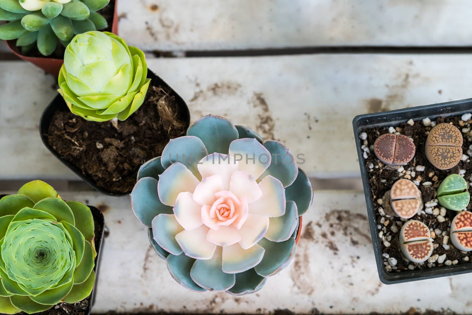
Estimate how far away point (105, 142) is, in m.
0.521
